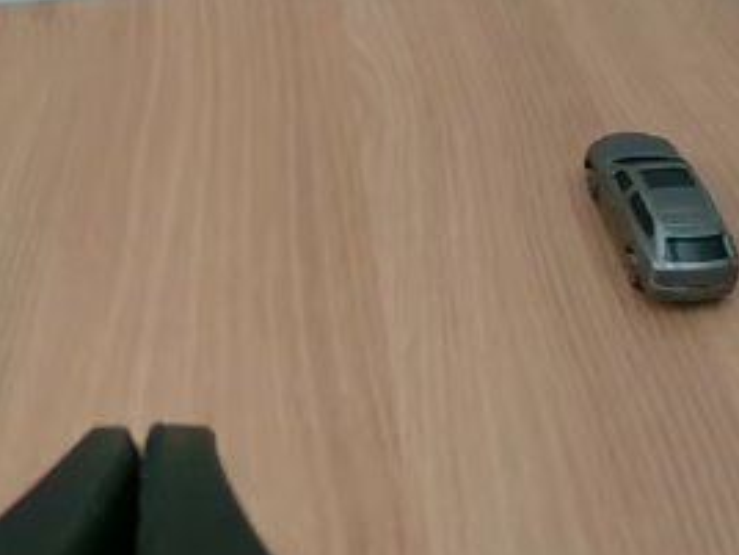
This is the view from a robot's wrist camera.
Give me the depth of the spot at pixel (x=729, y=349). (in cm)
29.1 centimeters
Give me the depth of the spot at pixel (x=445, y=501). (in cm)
25.9 centimeters
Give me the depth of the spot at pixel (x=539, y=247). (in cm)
32.4 centimeters
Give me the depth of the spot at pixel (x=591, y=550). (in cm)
24.8 centimeters
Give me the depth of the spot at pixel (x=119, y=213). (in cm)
34.5 centimeters
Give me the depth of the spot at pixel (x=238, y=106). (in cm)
38.9 centimeters
